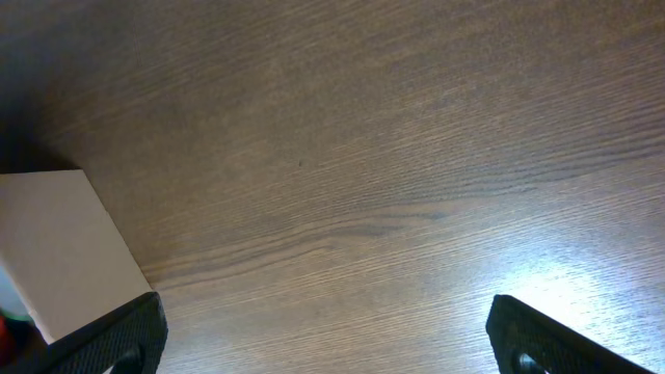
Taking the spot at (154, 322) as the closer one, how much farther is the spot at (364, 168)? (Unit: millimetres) 198
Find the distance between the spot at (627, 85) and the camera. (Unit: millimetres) 255
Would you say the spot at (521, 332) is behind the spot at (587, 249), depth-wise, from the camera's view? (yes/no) No.
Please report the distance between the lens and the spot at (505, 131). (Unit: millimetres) 269
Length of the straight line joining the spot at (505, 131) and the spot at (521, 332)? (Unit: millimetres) 226
